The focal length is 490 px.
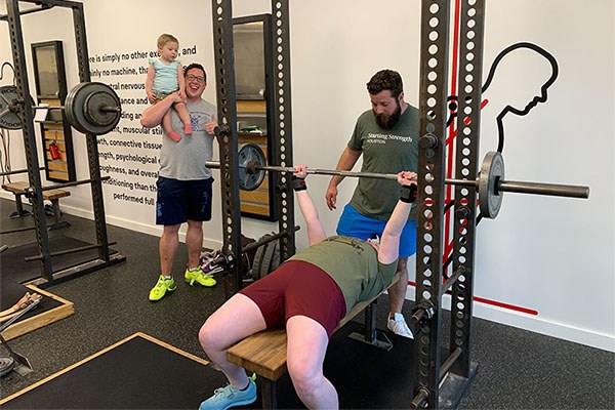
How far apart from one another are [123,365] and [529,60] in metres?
2.49

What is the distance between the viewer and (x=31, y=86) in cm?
534

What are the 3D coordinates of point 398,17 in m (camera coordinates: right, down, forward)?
(0.52, -1.07, 2.77)

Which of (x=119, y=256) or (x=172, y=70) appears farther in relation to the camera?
(x=119, y=256)

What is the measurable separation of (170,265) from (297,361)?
6.13 ft

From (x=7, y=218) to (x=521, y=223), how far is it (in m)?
5.11

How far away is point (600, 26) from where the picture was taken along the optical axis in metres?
2.25

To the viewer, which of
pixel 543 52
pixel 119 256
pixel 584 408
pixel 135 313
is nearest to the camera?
pixel 584 408

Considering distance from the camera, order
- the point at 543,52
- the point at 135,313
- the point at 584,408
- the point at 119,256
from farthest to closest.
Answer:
the point at 119,256, the point at 135,313, the point at 543,52, the point at 584,408

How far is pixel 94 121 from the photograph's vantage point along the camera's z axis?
3.27 metres

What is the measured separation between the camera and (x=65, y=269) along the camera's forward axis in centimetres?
360

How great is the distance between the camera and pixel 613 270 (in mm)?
2381

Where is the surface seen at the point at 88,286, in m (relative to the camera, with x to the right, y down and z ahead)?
(-1.52, 0.57, 3.37)

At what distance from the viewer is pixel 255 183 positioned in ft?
8.07

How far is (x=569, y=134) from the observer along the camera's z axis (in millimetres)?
2391

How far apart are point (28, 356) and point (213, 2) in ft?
6.45

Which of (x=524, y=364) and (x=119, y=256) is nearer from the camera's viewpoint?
(x=524, y=364)

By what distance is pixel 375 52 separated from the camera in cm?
289

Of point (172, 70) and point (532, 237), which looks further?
point (172, 70)

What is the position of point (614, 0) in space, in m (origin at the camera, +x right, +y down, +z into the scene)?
(1.39, -0.92, 2.20)

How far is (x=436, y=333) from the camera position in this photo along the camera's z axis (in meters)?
1.74

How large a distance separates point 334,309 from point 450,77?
5.13 ft

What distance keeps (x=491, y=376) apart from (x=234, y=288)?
1253 mm
